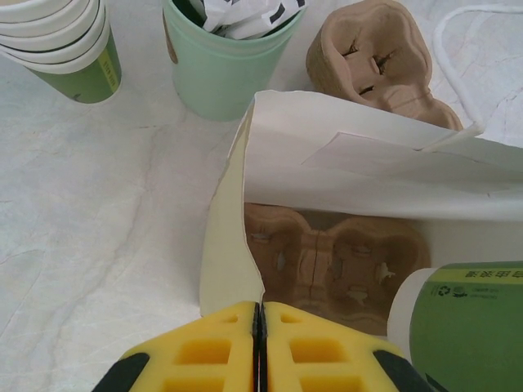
Q: If a bug swapped left and right in a detector, which object would it wrongly call the right one, the cup carrier seen at (335, 265) or the stirrer cup seen at (221, 69)?
[A] the stirrer cup
[B] the cup carrier
A: [A]
Q: Would a small move of the gripper to the camera's right take it farther from the cup carrier seen at (335, 265)?
[A] no
[B] yes
A: [A]
